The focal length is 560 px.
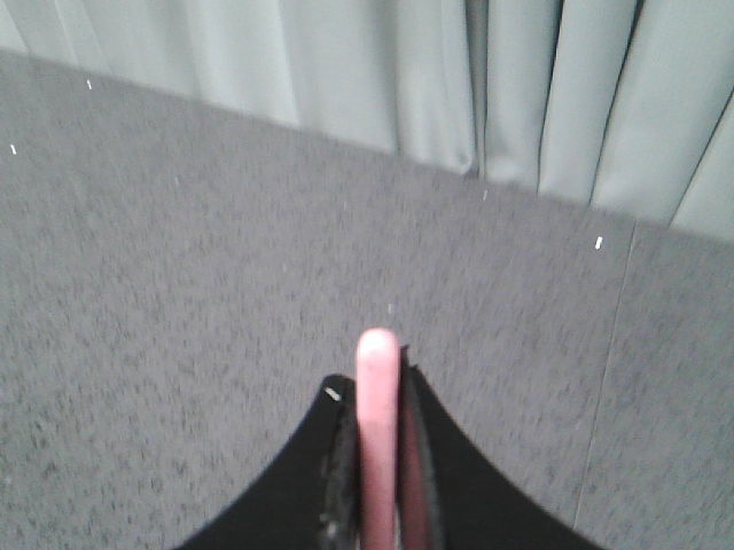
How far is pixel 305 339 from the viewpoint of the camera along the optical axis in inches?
16.00

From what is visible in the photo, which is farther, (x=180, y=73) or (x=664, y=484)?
(x=180, y=73)

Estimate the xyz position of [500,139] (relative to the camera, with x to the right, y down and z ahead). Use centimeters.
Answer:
(12.8, -11.4, 52.6)

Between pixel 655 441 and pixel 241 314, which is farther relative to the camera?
pixel 241 314

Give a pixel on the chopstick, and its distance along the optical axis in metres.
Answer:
(377, 440), 0.093 metres

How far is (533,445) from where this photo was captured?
0.347m

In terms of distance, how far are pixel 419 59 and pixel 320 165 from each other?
0.458 feet

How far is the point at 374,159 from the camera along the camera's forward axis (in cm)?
58.2

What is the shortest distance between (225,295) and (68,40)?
1.547 feet

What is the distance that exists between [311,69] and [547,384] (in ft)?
1.249

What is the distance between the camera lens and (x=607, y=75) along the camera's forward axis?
455 mm

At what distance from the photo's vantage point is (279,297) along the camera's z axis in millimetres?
437

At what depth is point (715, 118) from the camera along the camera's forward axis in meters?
0.436

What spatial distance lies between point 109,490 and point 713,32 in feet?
1.620

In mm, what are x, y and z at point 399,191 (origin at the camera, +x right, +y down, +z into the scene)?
(35, -67, 543)

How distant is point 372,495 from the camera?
9.4 centimetres

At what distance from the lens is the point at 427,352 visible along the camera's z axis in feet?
1.311

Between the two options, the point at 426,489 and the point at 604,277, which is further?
the point at 604,277
